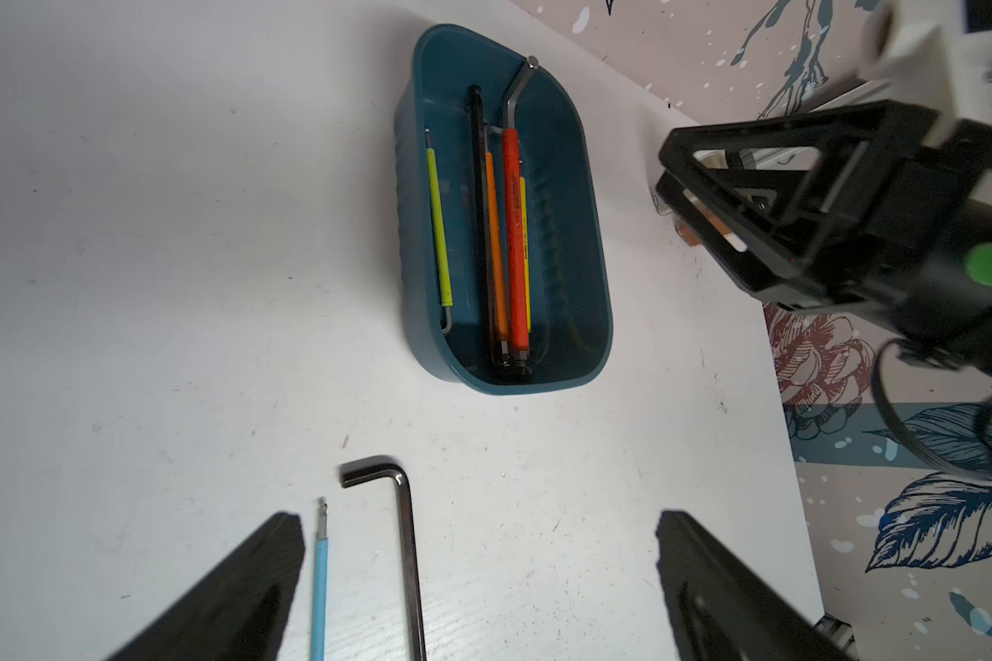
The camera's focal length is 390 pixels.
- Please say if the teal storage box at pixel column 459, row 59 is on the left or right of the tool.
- Left
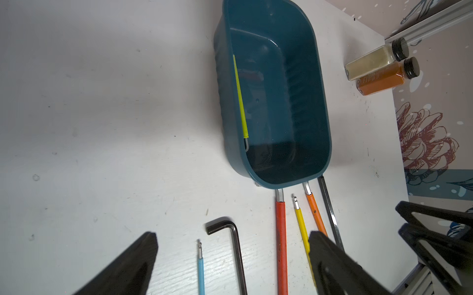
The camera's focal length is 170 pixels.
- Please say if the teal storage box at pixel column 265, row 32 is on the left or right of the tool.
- Right
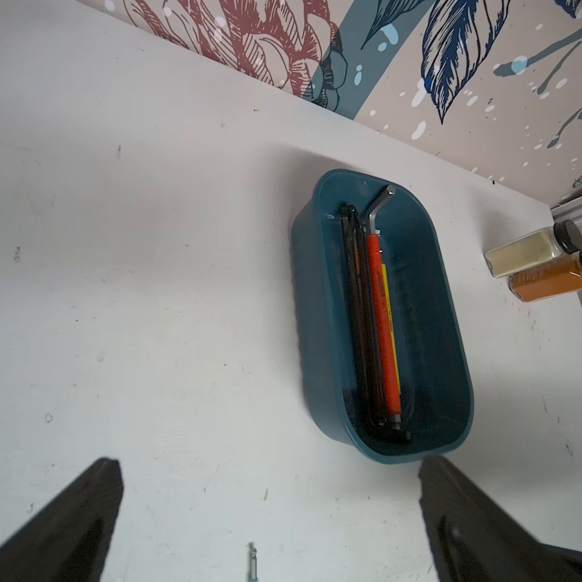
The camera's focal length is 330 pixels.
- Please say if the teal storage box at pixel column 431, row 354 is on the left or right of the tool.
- Right
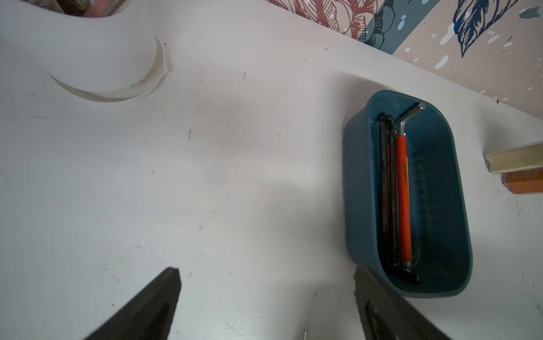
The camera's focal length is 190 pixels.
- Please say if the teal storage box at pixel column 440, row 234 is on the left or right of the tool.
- Right
